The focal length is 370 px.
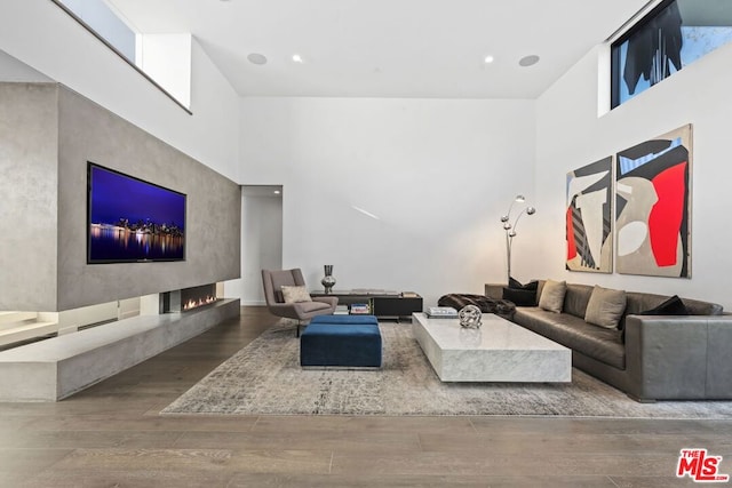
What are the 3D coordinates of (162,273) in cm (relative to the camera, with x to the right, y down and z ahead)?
(-232, 34, 423)

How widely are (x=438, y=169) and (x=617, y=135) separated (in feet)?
9.32

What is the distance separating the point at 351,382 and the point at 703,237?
3.45 meters

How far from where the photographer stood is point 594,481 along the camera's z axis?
1.78 metres

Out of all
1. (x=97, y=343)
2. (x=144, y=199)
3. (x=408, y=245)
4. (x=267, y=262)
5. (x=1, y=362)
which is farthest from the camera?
(x=267, y=262)

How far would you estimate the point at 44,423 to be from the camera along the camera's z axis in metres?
2.34

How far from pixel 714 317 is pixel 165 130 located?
5.54 meters

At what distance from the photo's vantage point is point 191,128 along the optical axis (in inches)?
198

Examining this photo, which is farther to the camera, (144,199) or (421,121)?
(421,121)

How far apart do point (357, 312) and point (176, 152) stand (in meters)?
3.36

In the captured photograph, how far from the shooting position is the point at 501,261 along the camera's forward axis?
6.72 meters

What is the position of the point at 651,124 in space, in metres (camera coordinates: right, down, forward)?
(3.12, -1.31, 4.04)

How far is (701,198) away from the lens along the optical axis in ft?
11.2

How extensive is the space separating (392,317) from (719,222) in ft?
13.6

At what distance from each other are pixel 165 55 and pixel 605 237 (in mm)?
6221

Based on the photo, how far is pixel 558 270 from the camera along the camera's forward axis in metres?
5.96

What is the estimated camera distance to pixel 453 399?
9.02ft

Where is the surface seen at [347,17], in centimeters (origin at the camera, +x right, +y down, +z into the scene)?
(-23, -273, 446)

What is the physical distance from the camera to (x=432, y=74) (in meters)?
5.89

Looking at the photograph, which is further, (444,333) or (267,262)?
(267,262)

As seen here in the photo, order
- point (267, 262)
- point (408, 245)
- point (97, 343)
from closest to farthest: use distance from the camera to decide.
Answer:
point (97, 343)
point (408, 245)
point (267, 262)

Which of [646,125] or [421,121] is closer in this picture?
[646,125]

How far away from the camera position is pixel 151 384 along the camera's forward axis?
9.92ft
